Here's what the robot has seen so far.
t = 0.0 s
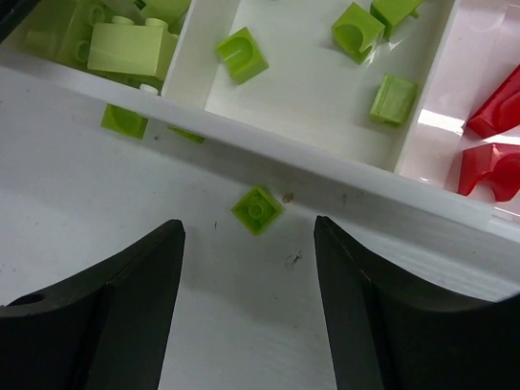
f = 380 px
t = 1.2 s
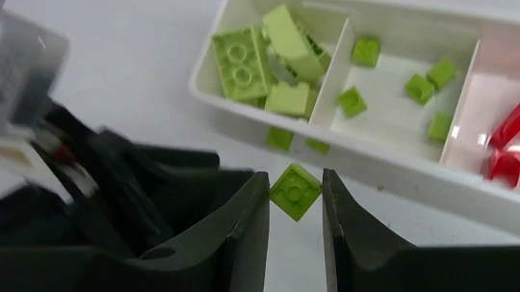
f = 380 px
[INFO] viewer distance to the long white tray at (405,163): 8.0 in
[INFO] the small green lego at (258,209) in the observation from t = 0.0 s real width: 0.7 in
